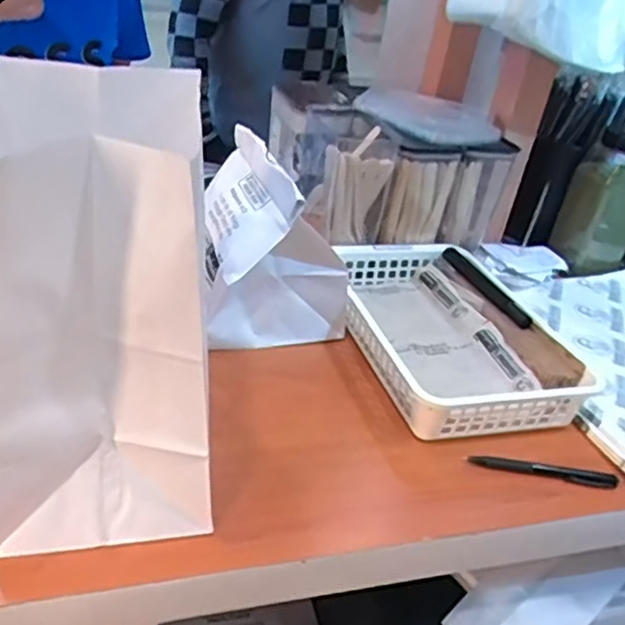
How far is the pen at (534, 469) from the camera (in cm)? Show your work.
Edge pixels: (466, 459), (618, 483)
True size across the view ≈ 13.7 cm
Apparent size = √((618 − 466)² + (483 − 459)²) = 154 px
Focal length ≈ 660 px
Distance = focal length × true size / apparent size = 660 × 13.7 / 154 = 58.7 cm
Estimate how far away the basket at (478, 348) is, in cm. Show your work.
Edge pixels: (337, 247), (531, 431)
True size across the view ≈ 29.3 cm
Apparent size = √((531 − 337)² + (431 − 247)²) = 267 px
Distance = focal length × true size / apparent size = 660 × 29.3 / 267 = 72.4 cm
